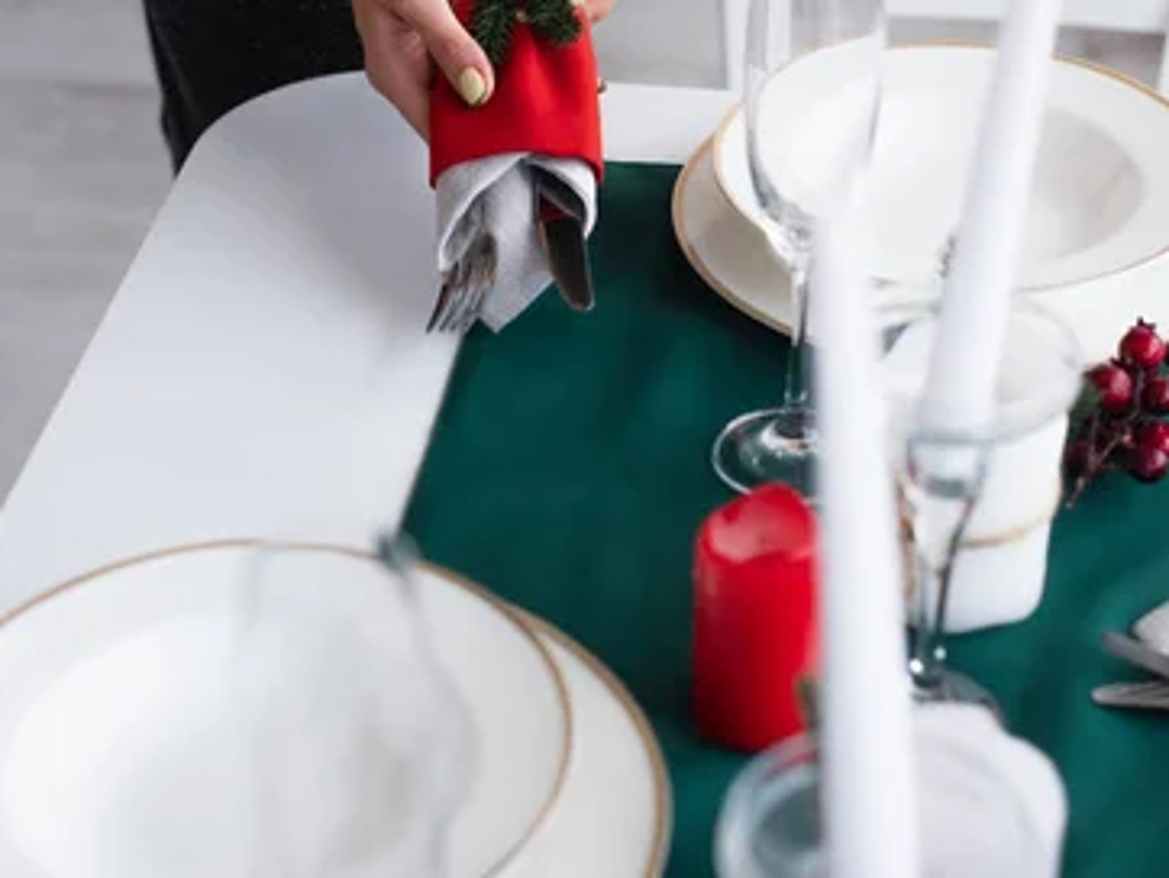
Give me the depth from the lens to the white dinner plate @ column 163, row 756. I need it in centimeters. Looks like 126.3 cm.
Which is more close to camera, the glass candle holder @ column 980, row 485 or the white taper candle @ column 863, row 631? That would be the white taper candle.
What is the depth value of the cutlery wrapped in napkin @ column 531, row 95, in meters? Somewhere near 1.522 m.
